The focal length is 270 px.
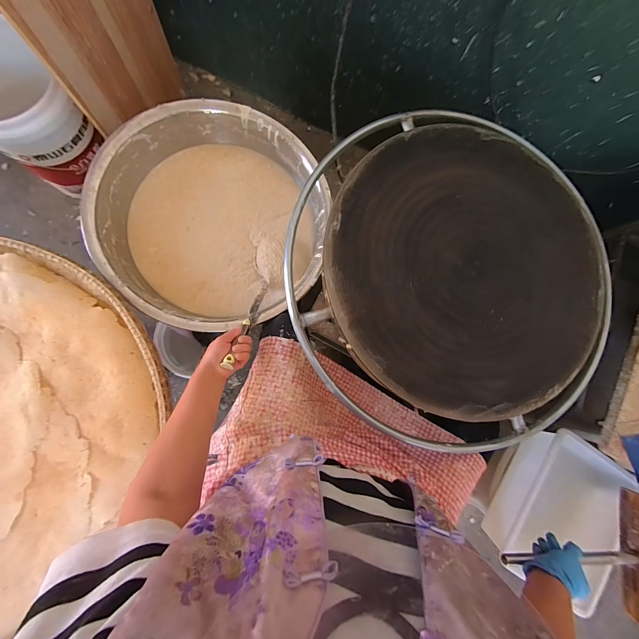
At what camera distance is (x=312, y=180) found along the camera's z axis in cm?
53.9

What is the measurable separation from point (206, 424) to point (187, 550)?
9.42 inches

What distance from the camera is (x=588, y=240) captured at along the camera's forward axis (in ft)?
1.904

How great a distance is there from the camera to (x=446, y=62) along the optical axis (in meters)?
0.754

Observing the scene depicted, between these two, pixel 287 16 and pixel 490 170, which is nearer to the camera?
pixel 490 170

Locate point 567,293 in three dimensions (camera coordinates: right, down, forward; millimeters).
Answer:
(498, -51, 543)

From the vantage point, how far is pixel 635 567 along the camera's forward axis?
52.5 cm

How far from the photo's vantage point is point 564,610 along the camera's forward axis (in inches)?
16.32

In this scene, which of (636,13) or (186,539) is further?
(636,13)

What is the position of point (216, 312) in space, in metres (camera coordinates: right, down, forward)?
(-0.269, -0.018, 0.703)

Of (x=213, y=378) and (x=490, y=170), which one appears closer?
(x=213, y=378)

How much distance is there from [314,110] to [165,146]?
2.147 feet

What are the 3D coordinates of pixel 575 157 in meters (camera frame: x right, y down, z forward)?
(0.853, -0.541, 0.900)

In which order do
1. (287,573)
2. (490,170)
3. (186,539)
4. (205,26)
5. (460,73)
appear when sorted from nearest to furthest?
(287,573), (186,539), (490,170), (460,73), (205,26)

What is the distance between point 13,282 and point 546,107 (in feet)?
4.504

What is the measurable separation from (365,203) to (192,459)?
1.677 ft

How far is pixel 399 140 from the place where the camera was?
0.533 m

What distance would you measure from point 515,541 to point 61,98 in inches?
60.65

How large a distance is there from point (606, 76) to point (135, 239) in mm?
1238

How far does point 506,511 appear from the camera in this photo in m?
0.690

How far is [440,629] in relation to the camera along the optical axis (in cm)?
18.4

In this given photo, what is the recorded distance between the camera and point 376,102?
941mm

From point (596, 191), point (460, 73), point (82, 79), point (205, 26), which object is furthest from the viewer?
point (596, 191)
